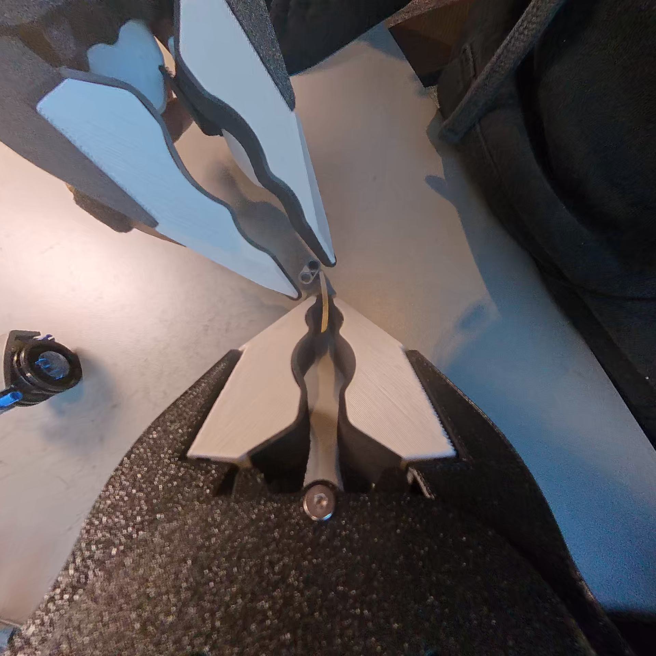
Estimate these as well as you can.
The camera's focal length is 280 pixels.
Range to the spot at pixel column 9, row 549?
=> Roughly 14 cm from the viewpoint.
In three-dimensional space, how far apart are the spot at pixel column 152, row 455 and the spot at pixel column 120, row 186?
=> approx 9 cm
How far do you reckon the spot at pixel column 9, row 549 is from the spot at pixel column 434, row 215?
=> Close to 30 cm.
Find the depth of the spot at pixel column 142, row 144.
=> Roughly 9 cm.
Compute the depth of the spot at pixel column 152, row 455 in camera coordinates.
=> 6 cm, roughly.
Of the spot at pixel column 120, row 186 and the spot at pixel column 207, row 357, is the latter farther from the camera? Answer yes or no.
=> yes
